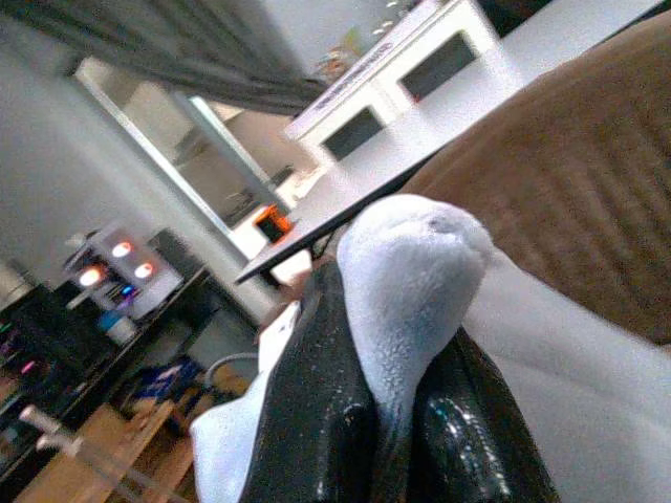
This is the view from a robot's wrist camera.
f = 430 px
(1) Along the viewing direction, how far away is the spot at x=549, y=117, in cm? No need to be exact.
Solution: 55
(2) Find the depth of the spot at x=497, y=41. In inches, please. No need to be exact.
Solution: 46
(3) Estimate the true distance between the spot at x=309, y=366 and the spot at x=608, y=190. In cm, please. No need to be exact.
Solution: 56
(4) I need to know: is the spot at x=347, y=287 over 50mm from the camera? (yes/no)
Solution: yes
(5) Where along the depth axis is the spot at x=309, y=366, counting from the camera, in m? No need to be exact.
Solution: 0.06
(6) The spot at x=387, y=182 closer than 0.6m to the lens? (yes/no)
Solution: no
